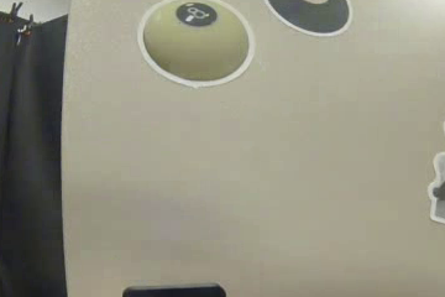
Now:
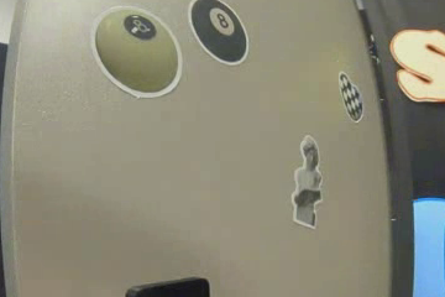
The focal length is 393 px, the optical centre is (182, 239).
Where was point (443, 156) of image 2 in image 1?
out of view
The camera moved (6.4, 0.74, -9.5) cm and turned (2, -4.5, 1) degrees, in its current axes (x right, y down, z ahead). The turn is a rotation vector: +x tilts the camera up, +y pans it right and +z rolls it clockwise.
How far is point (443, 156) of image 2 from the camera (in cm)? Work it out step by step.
Same point in image 1: out of view, so can't triangulate
Depth: about 68.6 cm
